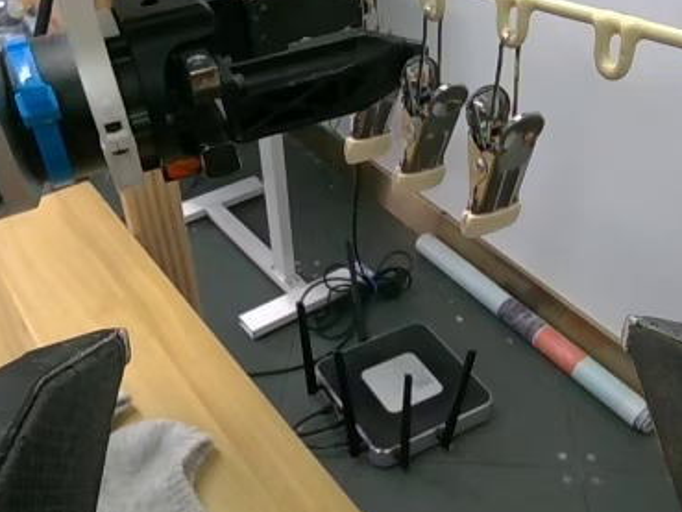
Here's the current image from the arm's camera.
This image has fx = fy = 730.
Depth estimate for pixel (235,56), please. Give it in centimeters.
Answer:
Pixel (235,56) sits about 25.6 cm away.
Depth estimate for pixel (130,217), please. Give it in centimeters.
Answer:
Pixel (130,217) sits about 59.9 cm away.
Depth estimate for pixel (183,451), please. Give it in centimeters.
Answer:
Pixel (183,451) sits about 38.5 cm away.
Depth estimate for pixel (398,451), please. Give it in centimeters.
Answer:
Pixel (398,451) sits about 108.2 cm away.
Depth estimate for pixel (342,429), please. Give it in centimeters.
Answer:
Pixel (342,429) sits about 116.6 cm away.
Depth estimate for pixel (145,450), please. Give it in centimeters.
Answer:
Pixel (145,450) sits about 39.6 cm away.
